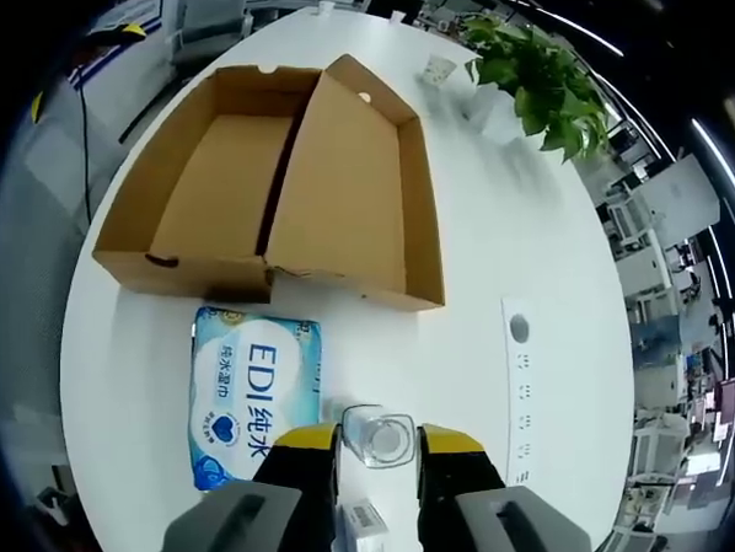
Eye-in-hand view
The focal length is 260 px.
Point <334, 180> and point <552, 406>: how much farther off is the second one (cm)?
My estimate is 6.2 cm.
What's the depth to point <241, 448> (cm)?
11.8 cm, roughly.
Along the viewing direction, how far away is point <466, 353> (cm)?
Around 26.6 cm.
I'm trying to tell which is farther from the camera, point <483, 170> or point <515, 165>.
point <515, 165>
